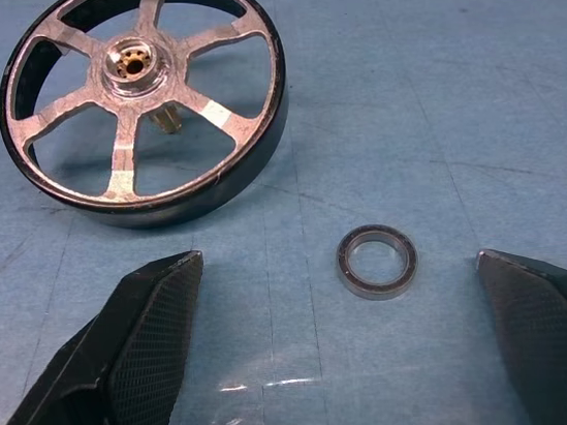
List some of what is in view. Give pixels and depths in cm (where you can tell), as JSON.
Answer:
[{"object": "small metal ring", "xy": [377, 291]}, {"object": "rotor", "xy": [137, 94], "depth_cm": 11.5}]

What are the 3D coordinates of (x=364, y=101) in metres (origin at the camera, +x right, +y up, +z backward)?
(0.029, 0.040, -0.147)

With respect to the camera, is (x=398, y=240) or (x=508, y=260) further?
(x=398, y=240)

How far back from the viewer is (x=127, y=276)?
0.081 metres

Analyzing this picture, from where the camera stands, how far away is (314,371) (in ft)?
0.319

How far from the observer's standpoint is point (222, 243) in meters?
0.119

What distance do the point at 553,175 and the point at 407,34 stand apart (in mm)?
82

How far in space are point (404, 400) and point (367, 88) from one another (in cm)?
10.7

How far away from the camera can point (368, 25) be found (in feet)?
0.567

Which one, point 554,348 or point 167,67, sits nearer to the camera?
point 554,348

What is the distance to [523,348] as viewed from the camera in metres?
0.080

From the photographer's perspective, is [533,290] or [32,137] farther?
[32,137]

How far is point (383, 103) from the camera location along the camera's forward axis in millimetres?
145

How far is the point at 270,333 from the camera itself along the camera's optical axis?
0.338 ft

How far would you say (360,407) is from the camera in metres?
0.092

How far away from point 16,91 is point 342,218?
100 mm

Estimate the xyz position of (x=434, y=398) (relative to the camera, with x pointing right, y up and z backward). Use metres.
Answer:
(0.034, -0.042, -0.091)

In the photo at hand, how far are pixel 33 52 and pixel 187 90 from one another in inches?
1.91
